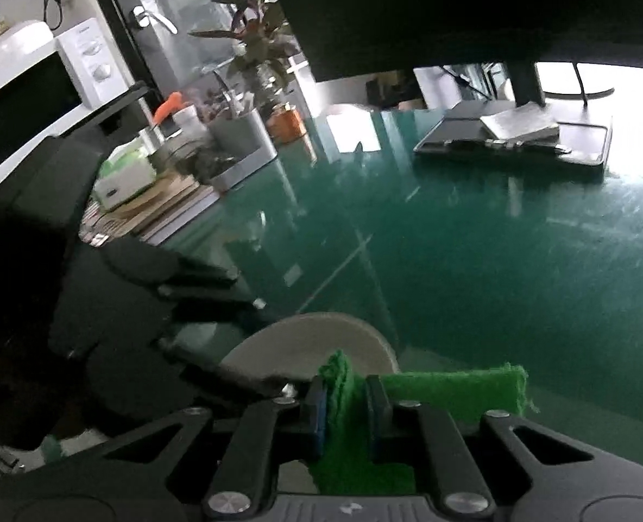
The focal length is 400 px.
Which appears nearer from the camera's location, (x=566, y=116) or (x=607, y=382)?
(x=607, y=382)

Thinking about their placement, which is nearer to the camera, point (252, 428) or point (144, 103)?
point (252, 428)

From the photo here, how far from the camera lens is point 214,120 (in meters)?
0.622

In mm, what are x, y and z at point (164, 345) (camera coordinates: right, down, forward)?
(-67, 35, 160)

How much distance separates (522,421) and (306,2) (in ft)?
1.716

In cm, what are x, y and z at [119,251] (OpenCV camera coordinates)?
(-10.8, -0.7, 19.6)

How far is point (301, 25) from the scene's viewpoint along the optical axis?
475 millimetres

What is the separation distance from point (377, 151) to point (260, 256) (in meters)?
0.222

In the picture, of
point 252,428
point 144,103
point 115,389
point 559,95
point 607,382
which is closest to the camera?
point 252,428

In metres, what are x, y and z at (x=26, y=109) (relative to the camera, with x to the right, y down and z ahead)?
(-0.707, -0.374, 0.723)

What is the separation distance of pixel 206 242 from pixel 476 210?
12.45 inches

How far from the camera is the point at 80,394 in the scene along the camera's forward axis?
0.134 m

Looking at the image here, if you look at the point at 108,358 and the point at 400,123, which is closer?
the point at 108,358

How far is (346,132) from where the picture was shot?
2.054 feet

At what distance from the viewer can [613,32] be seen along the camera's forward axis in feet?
0.799

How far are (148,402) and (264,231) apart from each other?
330mm

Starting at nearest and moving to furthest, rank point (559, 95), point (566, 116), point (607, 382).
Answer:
point (607, 382), point (566, 116), point (559, 95)

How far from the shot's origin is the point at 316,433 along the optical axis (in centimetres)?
8.9

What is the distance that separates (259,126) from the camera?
2.023ft

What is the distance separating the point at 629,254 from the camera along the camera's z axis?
0.229m

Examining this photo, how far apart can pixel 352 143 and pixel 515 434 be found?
546 millimetres

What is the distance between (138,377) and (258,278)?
241mm

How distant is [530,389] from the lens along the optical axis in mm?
190
